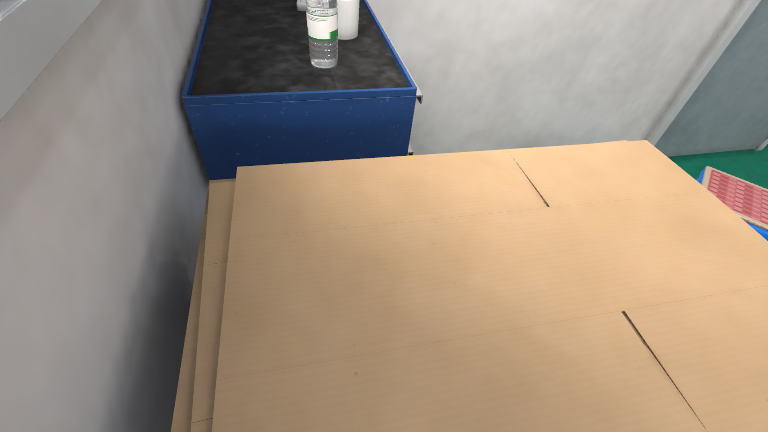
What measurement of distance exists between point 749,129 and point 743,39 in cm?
80.9

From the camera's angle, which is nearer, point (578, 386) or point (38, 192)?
point (38, 192)

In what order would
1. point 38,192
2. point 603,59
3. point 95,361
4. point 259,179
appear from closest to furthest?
1. point 38,192
2. point 95,361
3. point 259,179
4. point 603,59

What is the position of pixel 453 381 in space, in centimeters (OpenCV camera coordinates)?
(6.8, 16.3, 36.4)

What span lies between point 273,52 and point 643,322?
87.4cm

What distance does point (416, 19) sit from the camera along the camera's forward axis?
139.3 cm

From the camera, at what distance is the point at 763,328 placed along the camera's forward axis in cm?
43.5

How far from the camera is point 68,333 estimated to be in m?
0.318

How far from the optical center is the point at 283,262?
0.444 m

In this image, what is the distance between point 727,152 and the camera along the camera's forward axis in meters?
2.404

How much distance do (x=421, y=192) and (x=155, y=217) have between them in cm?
38.6

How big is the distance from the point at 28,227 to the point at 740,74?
279.8 centimetres

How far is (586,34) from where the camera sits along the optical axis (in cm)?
159.8

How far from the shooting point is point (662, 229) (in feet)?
1.759

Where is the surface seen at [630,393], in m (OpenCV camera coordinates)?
(0.247, 0.178, 0.371)

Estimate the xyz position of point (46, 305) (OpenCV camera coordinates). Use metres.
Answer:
(-0.269, 0.071, 0.296)

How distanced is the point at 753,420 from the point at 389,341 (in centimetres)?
36.4

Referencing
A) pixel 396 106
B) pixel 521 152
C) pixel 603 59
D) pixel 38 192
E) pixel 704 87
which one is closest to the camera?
pixel 38 192

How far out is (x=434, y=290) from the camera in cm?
43.4

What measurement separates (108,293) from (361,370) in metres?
0.276

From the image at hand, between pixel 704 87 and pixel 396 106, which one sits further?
pixel 704 87

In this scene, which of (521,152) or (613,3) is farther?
(613,3)

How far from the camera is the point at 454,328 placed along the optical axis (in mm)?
402
